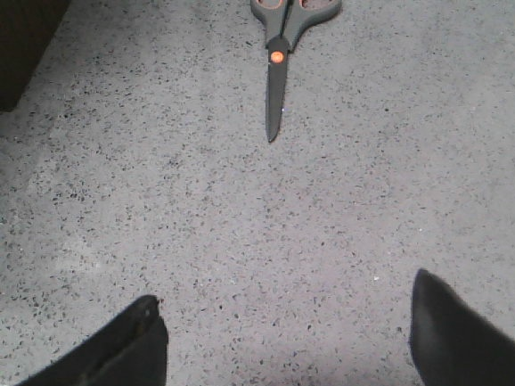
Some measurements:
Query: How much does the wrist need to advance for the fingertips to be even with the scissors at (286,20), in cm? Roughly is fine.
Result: 31 centimeters
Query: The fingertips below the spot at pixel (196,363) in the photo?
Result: no
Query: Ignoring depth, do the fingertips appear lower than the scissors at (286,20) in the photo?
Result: yes
